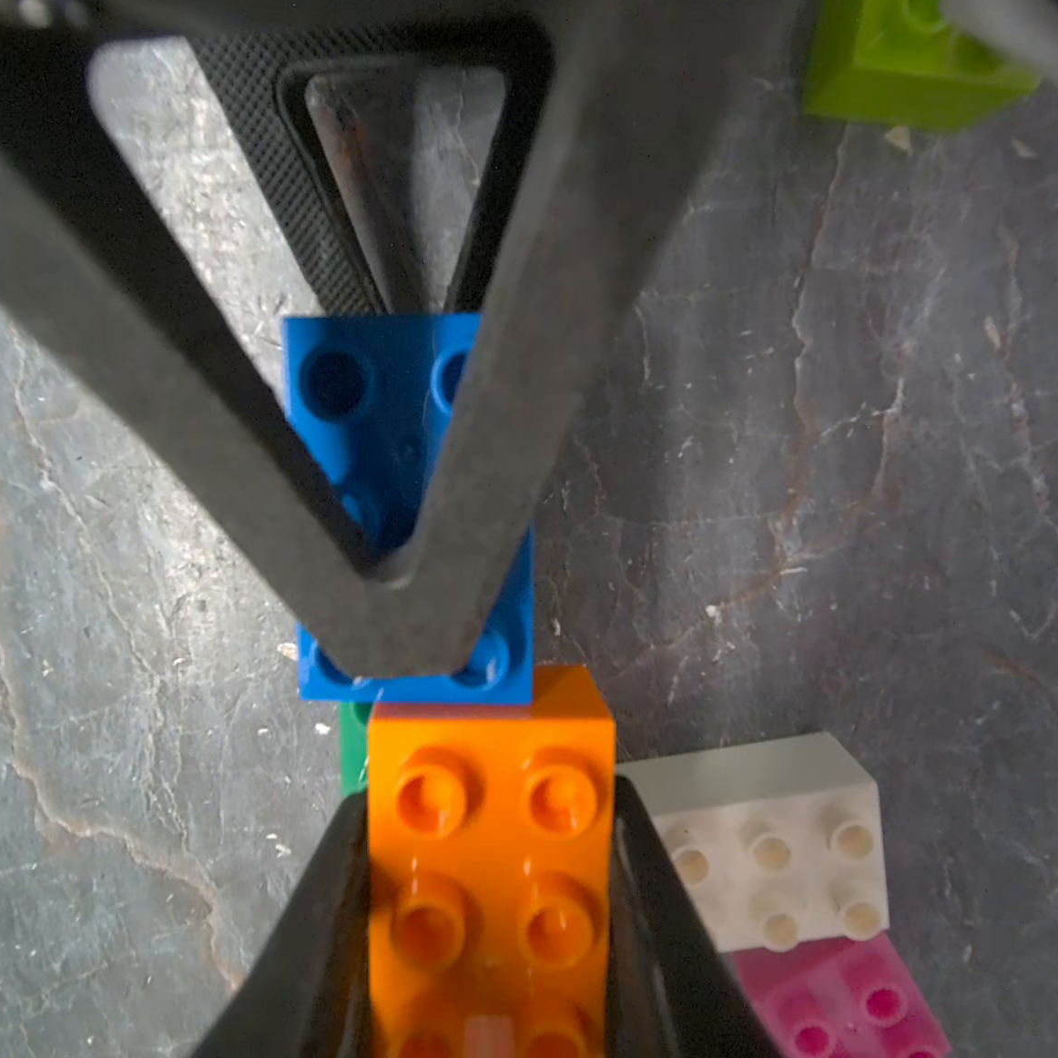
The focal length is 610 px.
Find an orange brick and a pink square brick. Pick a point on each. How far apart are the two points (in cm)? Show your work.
Orange brick: pixel (489, 778), depth ≈ 8.1 cm
Pink square brick: pixel (835, 995), depth ≈ 13.0 cm
Difference in the image plane ≈ 9.9 cm
Depth difference = 13.0 - 8.1 = 4.9 cm
Straight-line distance = sqrt(difference in the image plane^2 + depth difference^2) = sqrt(9.9^2 + 4.9^2) = 11.0 cm
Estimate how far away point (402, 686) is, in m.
0.080
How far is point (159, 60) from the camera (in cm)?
12.6
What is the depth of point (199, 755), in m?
0.147
